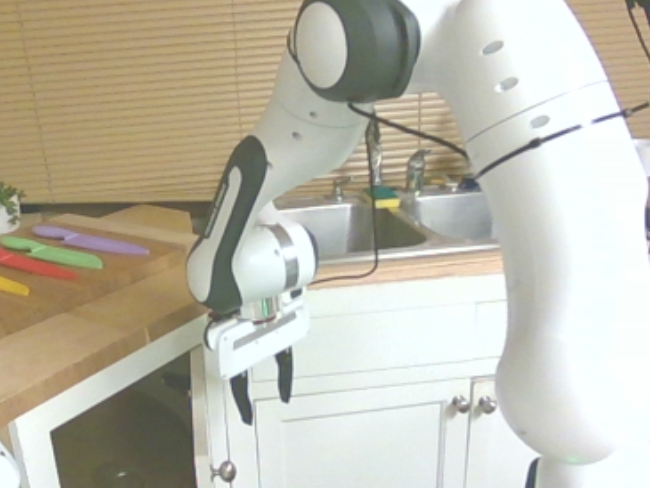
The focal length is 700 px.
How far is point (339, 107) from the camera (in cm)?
71.8
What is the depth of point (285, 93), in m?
0.742
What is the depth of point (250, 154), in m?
0.781
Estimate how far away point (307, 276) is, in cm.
94.3
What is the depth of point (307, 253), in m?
0.929
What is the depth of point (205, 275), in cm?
89.1
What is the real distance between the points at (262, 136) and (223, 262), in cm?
16.6
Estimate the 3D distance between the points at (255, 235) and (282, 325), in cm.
21.9
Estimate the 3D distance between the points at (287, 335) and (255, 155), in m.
0.402
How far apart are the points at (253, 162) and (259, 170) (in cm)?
1.0
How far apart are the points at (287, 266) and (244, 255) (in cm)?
6.2
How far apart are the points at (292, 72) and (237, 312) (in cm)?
40.8
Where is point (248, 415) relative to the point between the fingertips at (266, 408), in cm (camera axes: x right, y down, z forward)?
-3.0, 0.5, -3.6
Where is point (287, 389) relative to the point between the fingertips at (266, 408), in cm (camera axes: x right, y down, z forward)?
3.5, -3.0, 1.0
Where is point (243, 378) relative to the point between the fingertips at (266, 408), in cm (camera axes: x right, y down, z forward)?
-3.9, -5.6, -6.5
